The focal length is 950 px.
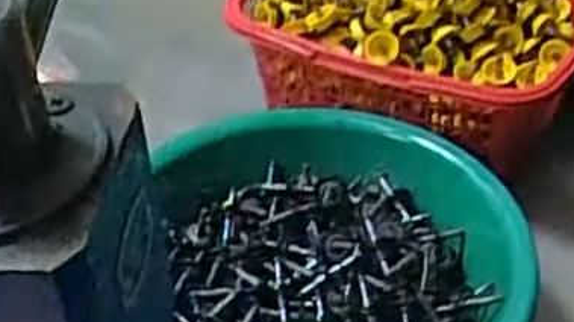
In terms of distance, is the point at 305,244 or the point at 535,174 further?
the point at 535,174

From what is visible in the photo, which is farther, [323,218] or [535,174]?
[535,174]

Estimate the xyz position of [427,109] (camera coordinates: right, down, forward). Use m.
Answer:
(0.101, -0.037, 0.676)

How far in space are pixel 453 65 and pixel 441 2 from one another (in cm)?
5.6

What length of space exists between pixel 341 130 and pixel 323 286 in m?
0.12

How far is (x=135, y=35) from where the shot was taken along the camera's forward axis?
33.75 inches

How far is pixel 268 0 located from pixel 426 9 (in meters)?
0.12

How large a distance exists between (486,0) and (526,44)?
0.04m

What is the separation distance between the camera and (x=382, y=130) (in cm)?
63.8

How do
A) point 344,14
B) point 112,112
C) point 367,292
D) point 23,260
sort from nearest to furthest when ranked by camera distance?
point 23,260 → point 112,112 → point 367,292 → point 344,14

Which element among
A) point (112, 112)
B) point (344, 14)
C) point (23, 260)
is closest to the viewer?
point (23, 260)

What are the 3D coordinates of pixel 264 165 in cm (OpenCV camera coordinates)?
(-1.5, 0.3, 65.4)

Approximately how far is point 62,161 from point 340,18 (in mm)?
512

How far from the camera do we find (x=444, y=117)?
0.68 metres

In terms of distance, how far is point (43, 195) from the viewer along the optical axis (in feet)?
0.69

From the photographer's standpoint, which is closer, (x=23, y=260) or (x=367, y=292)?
(x=23, y=260)

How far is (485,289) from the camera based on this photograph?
22.71 inches

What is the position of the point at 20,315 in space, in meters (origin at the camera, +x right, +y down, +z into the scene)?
(-0.057, 0.033, 0.207)

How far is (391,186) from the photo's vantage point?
64.8 centimetres

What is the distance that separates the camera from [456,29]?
68.7 centimetres

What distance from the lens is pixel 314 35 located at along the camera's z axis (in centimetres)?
70.2

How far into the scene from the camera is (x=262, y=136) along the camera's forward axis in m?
0.66

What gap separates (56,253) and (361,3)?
1.752 feet
